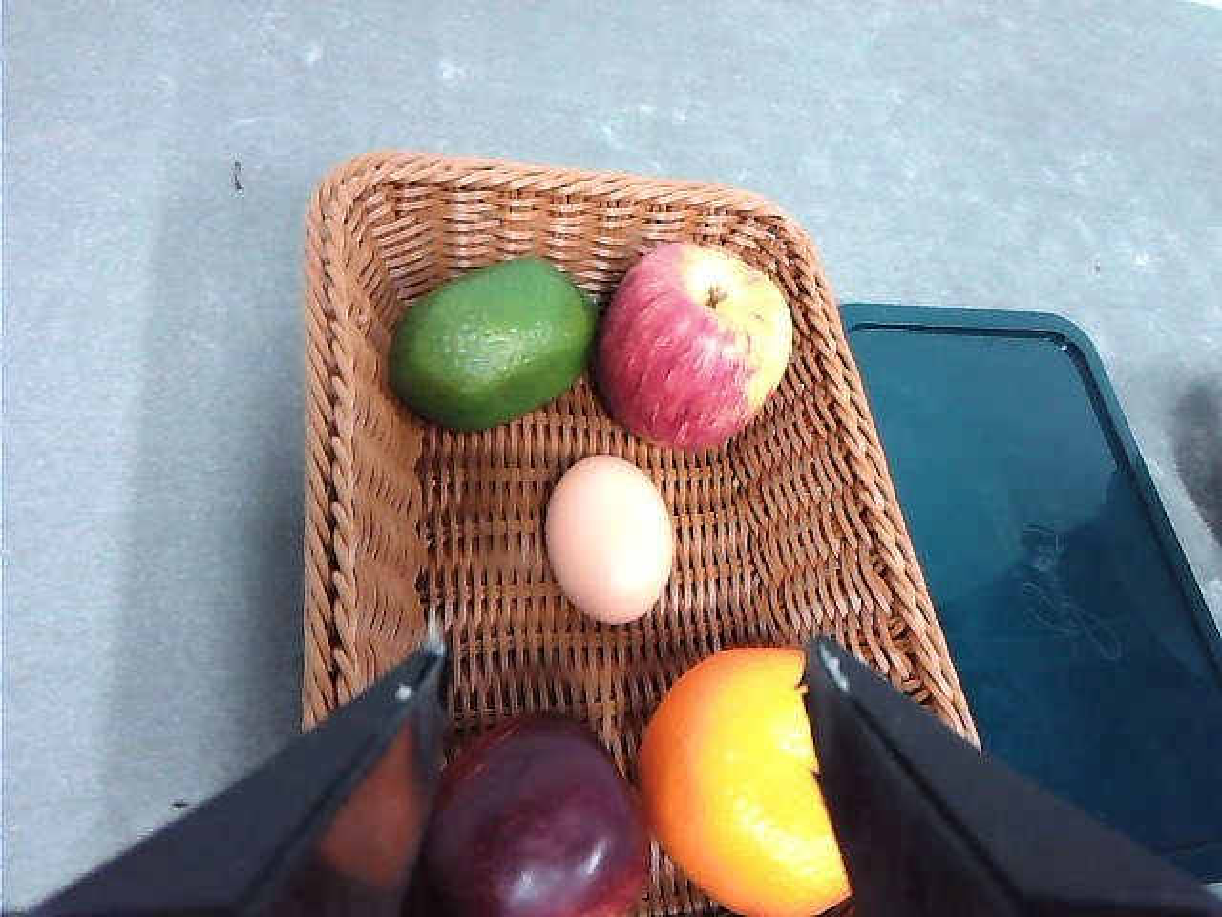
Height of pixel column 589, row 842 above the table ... 3 inches.
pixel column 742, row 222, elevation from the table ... 2 inches.
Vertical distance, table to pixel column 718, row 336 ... 3 inches.
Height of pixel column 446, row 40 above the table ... 0 inches.
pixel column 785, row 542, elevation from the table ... 1 inch.
